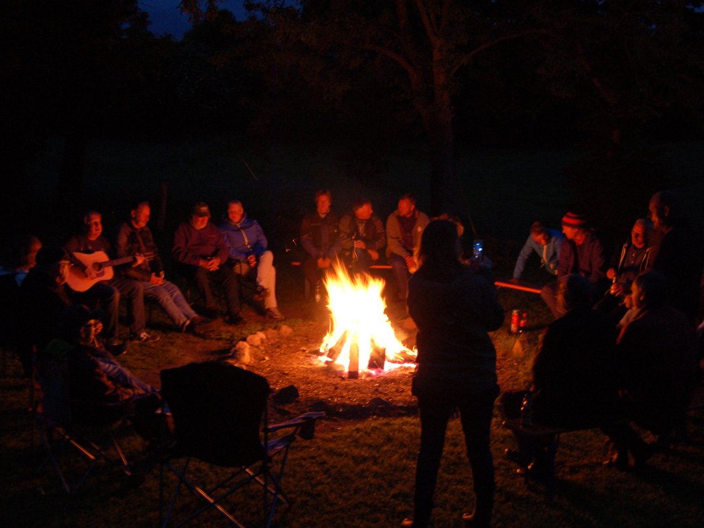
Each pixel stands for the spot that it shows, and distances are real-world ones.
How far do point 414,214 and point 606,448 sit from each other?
462 centimetres

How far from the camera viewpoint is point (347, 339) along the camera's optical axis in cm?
693

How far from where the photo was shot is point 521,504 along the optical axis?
4.30 metres

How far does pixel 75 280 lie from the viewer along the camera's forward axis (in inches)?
288

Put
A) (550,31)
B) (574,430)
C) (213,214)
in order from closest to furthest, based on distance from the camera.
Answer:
(574,430)
(550,31)
(213,214)

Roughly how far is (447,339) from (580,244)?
4.38 meters

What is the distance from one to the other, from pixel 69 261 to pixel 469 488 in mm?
3868

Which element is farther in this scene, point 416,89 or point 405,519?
point 416,89

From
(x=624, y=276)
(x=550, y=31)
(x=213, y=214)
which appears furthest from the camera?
(x=213, y=214)

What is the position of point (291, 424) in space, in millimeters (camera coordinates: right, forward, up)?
(-353, 4132, -937)

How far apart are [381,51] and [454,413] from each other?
7636mm

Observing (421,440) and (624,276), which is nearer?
(421,440)

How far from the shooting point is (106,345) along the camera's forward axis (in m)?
7.30

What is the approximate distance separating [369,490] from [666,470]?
202 cm

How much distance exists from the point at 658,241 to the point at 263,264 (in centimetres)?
464

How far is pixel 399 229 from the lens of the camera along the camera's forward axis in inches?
355

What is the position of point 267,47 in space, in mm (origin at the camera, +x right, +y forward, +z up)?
(-1366, 11459, 3496)

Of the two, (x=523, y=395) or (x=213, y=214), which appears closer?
(x=523, y=395)

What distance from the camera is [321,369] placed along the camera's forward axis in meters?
6.94

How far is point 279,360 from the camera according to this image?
724 centimetres

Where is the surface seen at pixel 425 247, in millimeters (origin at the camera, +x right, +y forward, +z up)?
(371, 3591, 85)

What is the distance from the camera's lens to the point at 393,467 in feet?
15.7

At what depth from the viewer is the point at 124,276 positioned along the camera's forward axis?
25.8 ft
